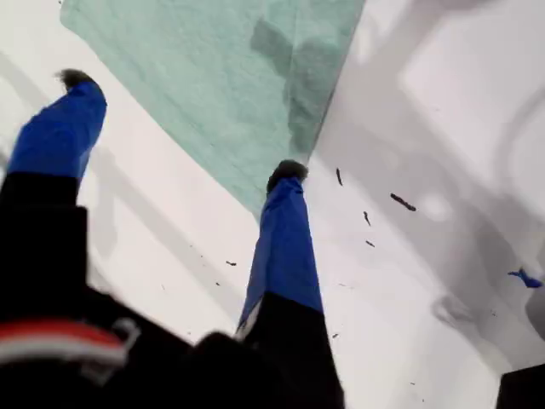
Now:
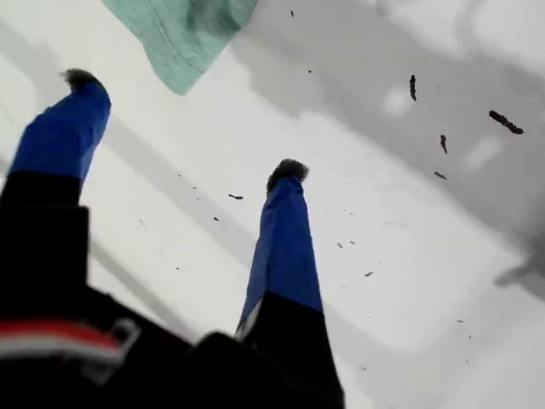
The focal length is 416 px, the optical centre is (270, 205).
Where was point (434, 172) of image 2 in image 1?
[370, 241]
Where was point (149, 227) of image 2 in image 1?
[166, 292]
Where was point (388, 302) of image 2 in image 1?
[353, 363]
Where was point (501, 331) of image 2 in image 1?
[447, 394]
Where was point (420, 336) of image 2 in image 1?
[382, 400]
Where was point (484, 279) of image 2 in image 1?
[423, 339]
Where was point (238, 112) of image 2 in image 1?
[233, 195]
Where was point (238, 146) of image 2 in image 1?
[233, 221]
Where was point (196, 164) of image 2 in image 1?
[203, 236]
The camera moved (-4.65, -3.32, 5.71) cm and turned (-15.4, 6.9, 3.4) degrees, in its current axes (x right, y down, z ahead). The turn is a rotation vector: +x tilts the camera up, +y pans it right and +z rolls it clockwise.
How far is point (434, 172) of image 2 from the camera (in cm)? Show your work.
Match in image 1: (370, 241)
Lens distortion: small
With the camera's turn undone = (370, 241) rotated by (15.4, -6.9, -3.4) degrees = (318, 124)
Parallax in x = 318 - 434 = -116 px
Pixels from centre = 318 - 270 = 48 px
Depth = (focal length * move right - pixels from centre * move ahead) / parallax = (416 * (-4.65) - 48 * 5.71) / (-116) = (-1934.4 - 274.08) / (-116) = -2208.48 / (-116) = 19.0 cm
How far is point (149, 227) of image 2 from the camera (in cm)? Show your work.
Match in image 1: (166, 292)
Lens distortion: small
With the camera's turn undone = (166, 292) rotated by (15.4, -6.9, -3.4) degrees = (116, 188)
Parallax in y = 188 - 227 = -39 px
Pixels from centre = 188 - 205 = -17 px
Depth = (focal length * move down - pixels from centre * move ahead) / parallax = (416 * (-3.32) - (-17) * 5.71) / (-39) = (-1381.12 - (-97.07)) / (-39) = -1284.05 / (-39) = 32.9 cm
